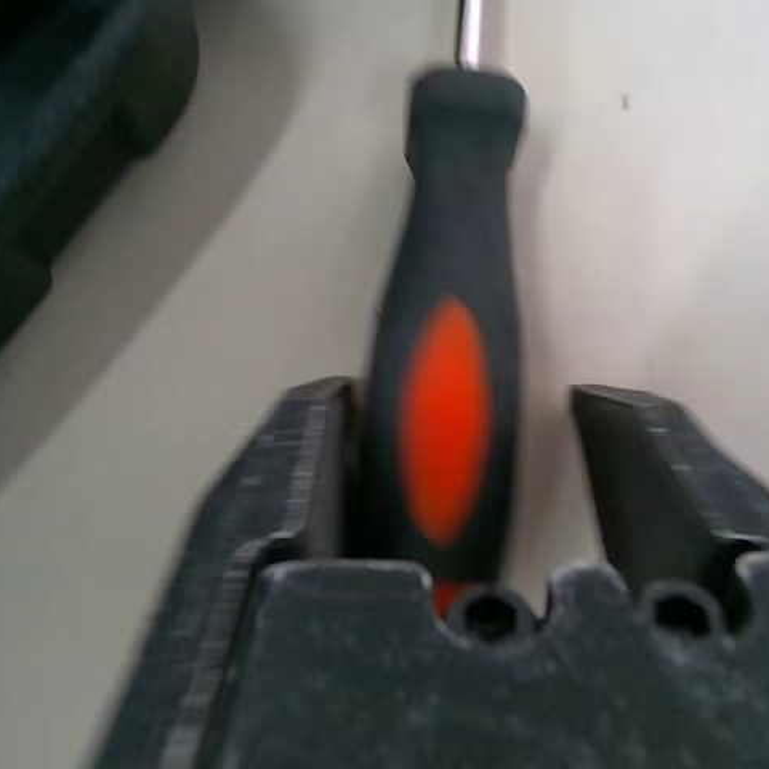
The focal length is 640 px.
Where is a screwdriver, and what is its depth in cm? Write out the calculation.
Position in the image: (444, 383)
Edges: (383, 299), (517, 313)
Apparent size = sqrt((517 - 383)^2 + (313 - 299)^2) = 135 px
Actual size: about 2.1 cm
Depth = focal length * actual size / apparent size = 640 * 2.1 / 135 = 10.0 cm
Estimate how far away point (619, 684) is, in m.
0.052
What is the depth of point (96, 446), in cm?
10.0
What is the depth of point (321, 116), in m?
0.113
